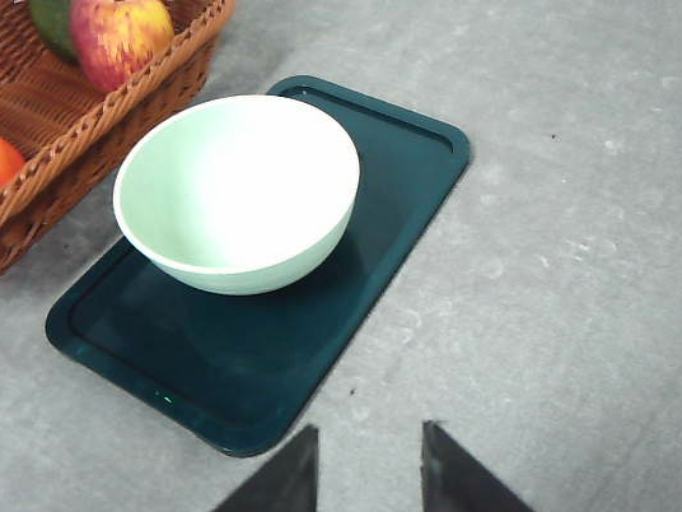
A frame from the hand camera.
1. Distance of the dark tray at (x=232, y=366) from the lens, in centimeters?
32.0 cm
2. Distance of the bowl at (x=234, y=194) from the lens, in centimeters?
37.1 cm
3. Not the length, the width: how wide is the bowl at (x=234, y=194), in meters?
0.134 m
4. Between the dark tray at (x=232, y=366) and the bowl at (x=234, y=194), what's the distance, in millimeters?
117 mm
